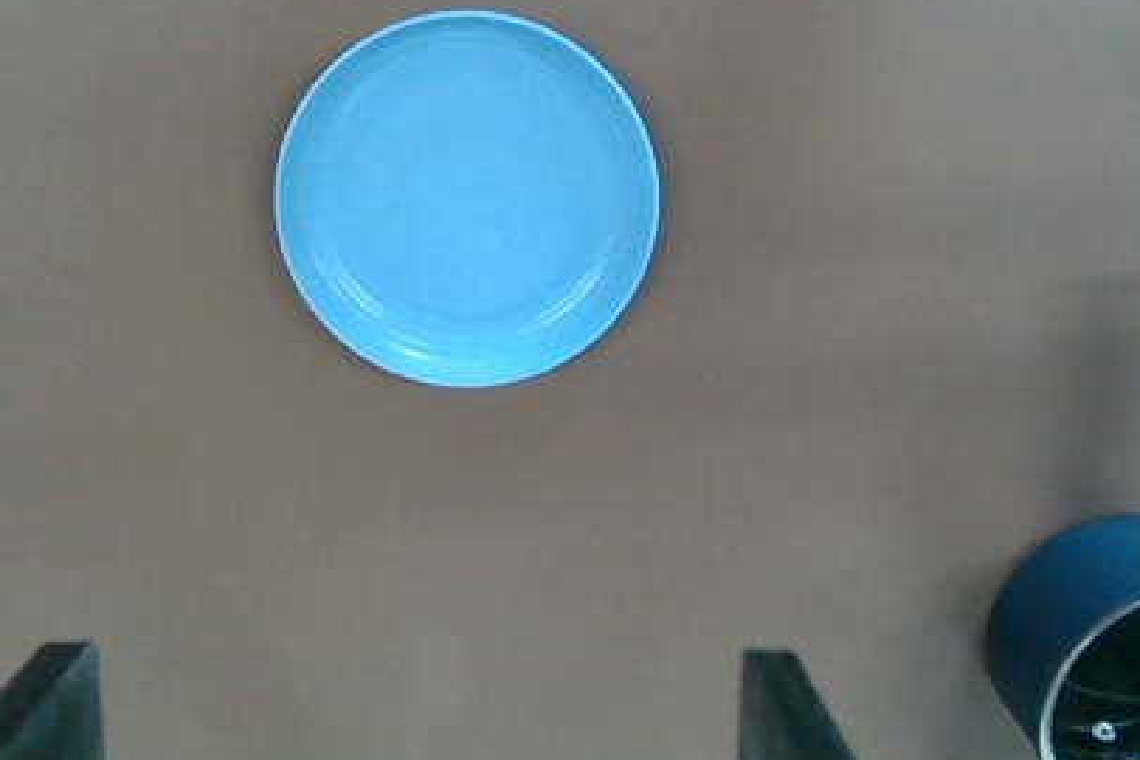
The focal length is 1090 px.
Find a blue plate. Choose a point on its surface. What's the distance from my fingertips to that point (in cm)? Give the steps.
Where the fingertips would meet: pixel (430, 676), depth ~ 16.4 cm
Blue plate: pixel (471, 198), depth ~ 58.5 cm
Ahead = object depth - fingertip depth = 58.5 - 16.4 = 42.1 cm
Right of the fingertips ~ -0.6 cm
Down from the fingertips ~ -10.4 cm
Distance = sqrt(ahead**2 + right**2 + down**2) = sqrt(42.1**2 + (-0.6)**2 + (-10.4)**2) = 43.4 cm
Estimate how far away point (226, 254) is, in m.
0.595
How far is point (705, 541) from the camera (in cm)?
64.9
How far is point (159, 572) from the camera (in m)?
0.645
